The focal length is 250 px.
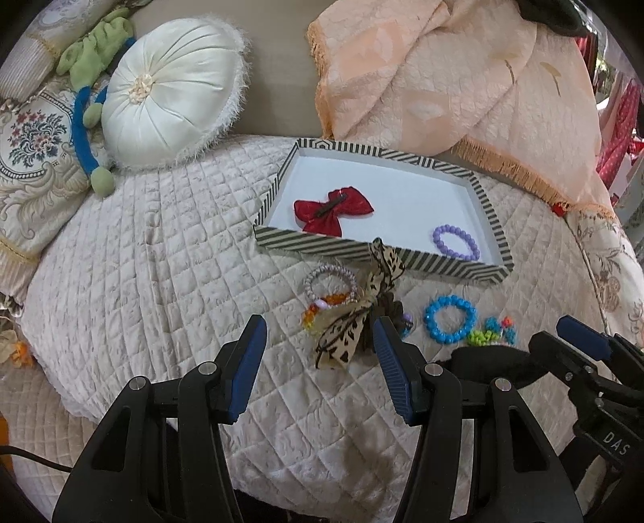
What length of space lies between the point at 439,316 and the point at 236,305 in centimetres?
21.8

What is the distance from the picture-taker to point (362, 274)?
0.28m

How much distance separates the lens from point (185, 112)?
13.66 inches

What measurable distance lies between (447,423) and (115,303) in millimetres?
345

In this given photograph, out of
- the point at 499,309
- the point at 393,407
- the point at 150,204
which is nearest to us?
the point at 393,407

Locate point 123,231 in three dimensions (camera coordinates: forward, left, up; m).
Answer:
(0.310, 0.316, 0.053)

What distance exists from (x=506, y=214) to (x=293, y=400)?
0.47 metres

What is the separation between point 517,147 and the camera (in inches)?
14.24

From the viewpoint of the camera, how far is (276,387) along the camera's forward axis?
0.645 ft

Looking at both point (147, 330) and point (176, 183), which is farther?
point (176, 183)

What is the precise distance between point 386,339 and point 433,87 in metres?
0.48

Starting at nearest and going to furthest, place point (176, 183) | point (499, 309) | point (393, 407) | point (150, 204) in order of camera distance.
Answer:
1. point (393, 407)
2. point (499, 309)
3. point (150, 204)
4. point (176, 183)

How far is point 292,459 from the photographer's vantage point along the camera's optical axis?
0.16m

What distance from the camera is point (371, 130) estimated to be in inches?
17.62

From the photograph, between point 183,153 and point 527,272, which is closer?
point 527,272

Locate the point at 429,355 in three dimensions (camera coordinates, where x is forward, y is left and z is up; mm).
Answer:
(218, -110, -90)

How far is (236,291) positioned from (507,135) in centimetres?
57.0

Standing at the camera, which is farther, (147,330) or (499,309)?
(499,309)

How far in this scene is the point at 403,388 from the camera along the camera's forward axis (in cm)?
7.2

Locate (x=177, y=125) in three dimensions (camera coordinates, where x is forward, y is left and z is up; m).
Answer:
(0.353, 0.262, 0.257)

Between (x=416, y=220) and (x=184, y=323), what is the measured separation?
1.056ft

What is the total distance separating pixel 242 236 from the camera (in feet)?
1.01

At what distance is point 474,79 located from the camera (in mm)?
307
